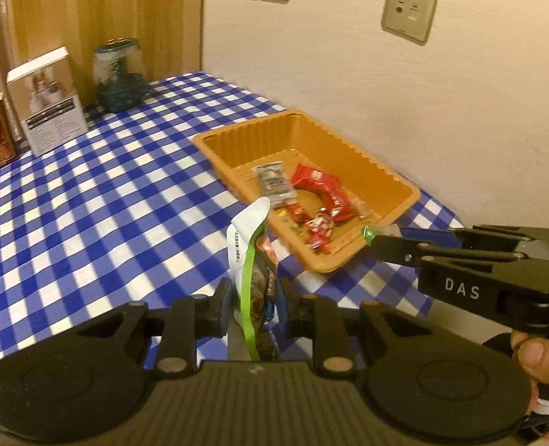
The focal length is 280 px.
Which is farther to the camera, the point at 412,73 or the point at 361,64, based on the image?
the point at 361,64

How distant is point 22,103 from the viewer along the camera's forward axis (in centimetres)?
32.9

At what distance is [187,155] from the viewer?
45.5 cm

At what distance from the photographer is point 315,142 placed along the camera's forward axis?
18.17 inches

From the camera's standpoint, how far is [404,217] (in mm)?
413

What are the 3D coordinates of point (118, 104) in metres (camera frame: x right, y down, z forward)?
(-0.345, -0.263, 0.519)

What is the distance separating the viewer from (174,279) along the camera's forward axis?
30.1 centimetres

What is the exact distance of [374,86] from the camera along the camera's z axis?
0.444 meters

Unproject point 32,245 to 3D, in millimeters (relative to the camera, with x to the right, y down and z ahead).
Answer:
(-339, 35, 289)

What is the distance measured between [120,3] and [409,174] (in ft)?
2.435

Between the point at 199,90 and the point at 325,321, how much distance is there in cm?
69.5

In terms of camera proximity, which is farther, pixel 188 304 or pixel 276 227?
pixel 276 227

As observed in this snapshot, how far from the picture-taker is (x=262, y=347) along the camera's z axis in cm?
12.8

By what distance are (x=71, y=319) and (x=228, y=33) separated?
0.710 m

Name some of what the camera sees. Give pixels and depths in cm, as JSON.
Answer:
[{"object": "green-edged pouch", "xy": [252, 278], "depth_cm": 14.0}]

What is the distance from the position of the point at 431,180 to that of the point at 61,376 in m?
0.540

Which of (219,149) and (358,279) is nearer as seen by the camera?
(358,279)

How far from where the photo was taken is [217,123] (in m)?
0.536
